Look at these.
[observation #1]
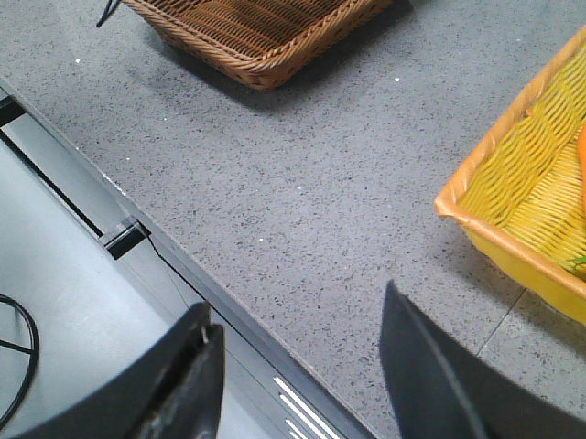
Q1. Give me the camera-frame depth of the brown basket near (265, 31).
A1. 52 centimetres

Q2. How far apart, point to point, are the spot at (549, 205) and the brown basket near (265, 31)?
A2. 35 centimetres

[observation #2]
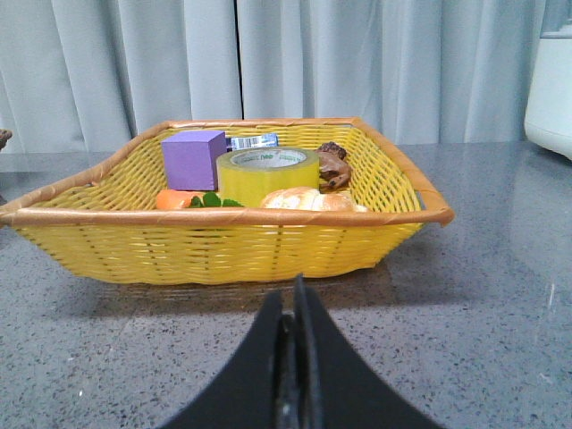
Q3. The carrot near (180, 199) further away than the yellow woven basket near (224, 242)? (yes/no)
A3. Yes

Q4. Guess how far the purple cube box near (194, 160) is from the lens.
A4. 51 centimetres

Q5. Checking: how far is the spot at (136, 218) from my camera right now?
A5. 26 centimetres

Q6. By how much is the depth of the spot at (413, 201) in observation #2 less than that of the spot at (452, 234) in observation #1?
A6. 5 centimetres

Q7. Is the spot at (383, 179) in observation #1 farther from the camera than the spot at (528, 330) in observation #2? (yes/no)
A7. Yes

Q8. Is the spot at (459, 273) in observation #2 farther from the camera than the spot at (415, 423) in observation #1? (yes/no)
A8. Yes

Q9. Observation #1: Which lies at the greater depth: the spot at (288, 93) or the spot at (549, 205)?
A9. The spot at (288, 93)

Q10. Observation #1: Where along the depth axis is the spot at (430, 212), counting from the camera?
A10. 38 centimetres

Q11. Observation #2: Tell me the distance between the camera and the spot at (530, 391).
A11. 23 centimetres

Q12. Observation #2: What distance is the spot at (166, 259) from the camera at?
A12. 29 centimetres

